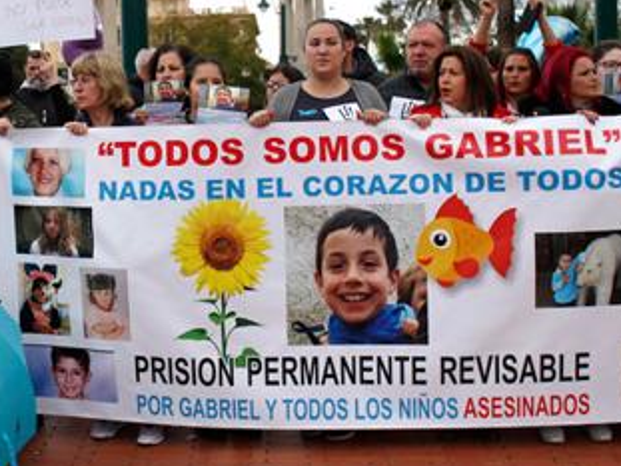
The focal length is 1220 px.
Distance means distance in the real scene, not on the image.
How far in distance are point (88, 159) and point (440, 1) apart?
105 ft

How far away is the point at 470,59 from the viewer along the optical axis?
6132 millimetres

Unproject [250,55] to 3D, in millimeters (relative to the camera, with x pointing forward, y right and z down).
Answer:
(59163, -2907, -8610)

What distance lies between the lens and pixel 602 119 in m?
5.96

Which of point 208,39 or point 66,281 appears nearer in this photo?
point 66,281

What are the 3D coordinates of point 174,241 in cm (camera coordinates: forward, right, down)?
(605, -67, 4)

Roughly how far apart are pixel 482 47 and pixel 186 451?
11.4 feet

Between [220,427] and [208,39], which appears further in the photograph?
[208,39]

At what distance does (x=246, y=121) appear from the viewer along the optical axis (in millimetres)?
6073

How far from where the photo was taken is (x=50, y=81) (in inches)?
276

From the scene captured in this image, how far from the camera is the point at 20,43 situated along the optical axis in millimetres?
6790

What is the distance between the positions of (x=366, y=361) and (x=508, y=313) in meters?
0.72

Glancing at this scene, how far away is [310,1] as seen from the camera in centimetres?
4085

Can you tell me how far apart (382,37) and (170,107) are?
2832 centimetres

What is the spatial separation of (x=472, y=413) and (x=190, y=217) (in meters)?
1.68

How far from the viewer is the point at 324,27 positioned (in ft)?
20.3

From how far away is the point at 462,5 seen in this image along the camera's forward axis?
40153mm

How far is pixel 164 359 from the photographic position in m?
6.09

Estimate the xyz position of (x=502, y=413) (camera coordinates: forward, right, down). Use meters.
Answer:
(5.97, 0.93, 0.87)

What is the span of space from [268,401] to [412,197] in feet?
4.02

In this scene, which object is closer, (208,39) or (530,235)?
(530,235)
